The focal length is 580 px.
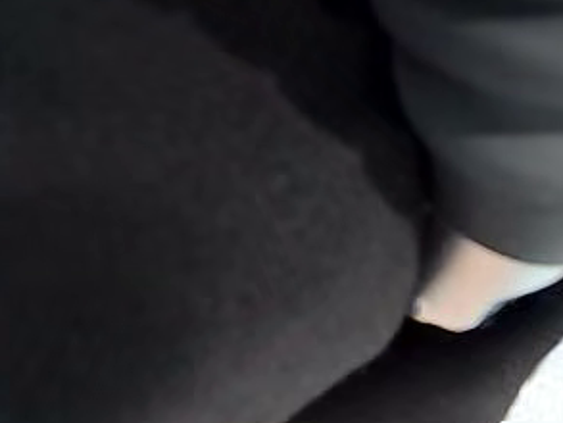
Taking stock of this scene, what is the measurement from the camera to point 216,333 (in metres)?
0.072

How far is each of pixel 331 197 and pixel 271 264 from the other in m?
0.011

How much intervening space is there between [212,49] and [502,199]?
0.130ft

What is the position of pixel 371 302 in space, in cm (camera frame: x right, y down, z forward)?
(1.2, 1.2, 8.1)

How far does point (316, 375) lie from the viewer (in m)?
0.084

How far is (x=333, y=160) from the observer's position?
0.071 metres

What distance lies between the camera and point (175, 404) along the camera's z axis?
7.1cm

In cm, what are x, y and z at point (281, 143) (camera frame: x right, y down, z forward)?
(0.0, -0.9, 7.2)

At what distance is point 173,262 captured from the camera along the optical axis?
0.230ft

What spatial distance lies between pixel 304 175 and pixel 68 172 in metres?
0.028

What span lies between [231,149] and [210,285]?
1.7cm

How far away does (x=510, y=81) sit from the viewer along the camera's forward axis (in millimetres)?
60

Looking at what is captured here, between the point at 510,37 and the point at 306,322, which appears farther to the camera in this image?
the point at 306,322

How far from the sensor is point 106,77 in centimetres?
6.8

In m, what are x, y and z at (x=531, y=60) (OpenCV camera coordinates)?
(0.025, -0.015, 0.057)

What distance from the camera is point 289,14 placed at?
0.225 ft

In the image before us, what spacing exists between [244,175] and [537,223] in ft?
0.120

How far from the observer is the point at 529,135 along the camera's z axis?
0.064 metres
